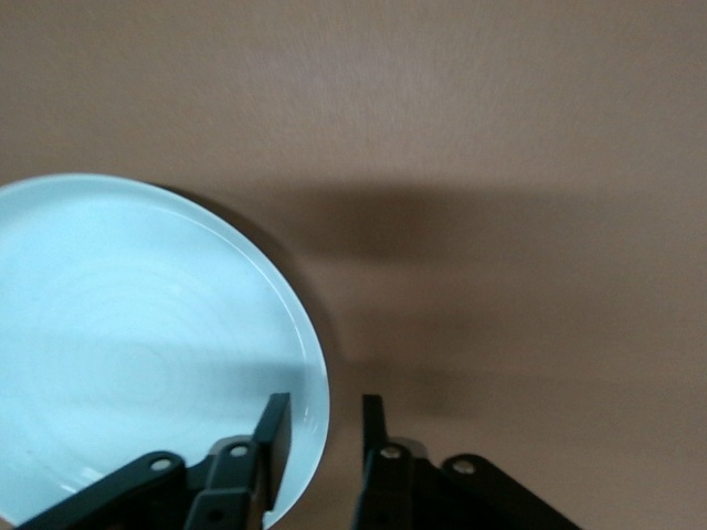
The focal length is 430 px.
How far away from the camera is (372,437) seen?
12.8cm

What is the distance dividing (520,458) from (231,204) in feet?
0.582

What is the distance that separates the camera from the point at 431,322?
0.188 meters

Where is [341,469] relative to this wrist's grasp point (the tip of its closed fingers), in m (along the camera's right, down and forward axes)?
(0.004, 0.040, 0.045)

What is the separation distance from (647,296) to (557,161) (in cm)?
7.1

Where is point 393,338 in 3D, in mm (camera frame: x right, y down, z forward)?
(17, 32, 190)

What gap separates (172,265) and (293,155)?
2.81 inches

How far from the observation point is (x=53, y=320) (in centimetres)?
19.5

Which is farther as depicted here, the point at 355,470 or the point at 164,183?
the point at 355,470

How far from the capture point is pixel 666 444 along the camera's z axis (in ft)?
0.647

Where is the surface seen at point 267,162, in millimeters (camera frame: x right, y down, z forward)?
(-36, -42, 173)

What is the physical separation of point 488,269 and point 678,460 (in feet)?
0.434

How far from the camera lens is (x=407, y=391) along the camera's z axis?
19.7cm

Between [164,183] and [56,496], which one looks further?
[56,496]

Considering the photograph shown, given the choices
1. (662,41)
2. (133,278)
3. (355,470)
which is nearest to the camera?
(662,41)

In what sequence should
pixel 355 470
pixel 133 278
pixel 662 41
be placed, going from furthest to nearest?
pixel 355 470, pixel 133 278, pixel 662 41

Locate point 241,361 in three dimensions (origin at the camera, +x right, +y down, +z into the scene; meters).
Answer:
(-0.053, 0.043, 0.195)

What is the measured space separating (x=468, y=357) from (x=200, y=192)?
0.136m

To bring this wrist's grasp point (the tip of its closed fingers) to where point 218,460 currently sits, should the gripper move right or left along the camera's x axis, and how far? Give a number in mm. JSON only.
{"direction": "left", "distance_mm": 27}

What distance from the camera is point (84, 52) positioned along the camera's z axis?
166mm

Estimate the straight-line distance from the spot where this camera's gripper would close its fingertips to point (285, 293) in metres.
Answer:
0.055

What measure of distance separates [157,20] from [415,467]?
18.1 cm

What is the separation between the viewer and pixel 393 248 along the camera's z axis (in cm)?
18.0

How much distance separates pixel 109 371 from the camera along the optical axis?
0.200 meters

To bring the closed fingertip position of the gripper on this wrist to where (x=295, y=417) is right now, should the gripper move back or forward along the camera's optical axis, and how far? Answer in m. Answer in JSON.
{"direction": "forward", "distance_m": 0.034}

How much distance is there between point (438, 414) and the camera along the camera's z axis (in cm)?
19.9
